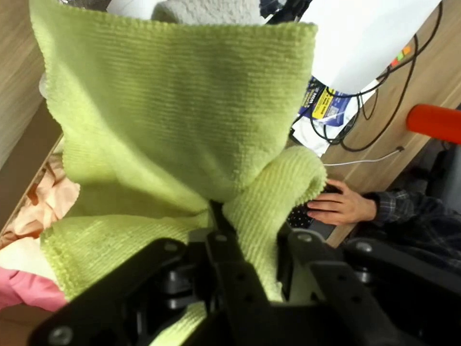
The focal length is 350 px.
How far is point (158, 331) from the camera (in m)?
0.114
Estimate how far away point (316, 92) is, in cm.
77.7
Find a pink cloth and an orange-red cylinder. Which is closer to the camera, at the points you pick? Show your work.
Pink cloth: pixel (19, 289), depth ~ 67.3 cm
Orange-red cylinder: pixel (447, 125), depth ~ 86.0 cm
Comparison: 67.3 < 86.0
Closer: pink cloth
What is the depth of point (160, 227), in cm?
15.7
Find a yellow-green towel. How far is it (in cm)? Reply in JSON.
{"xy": [178, 105], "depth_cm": 14.5}
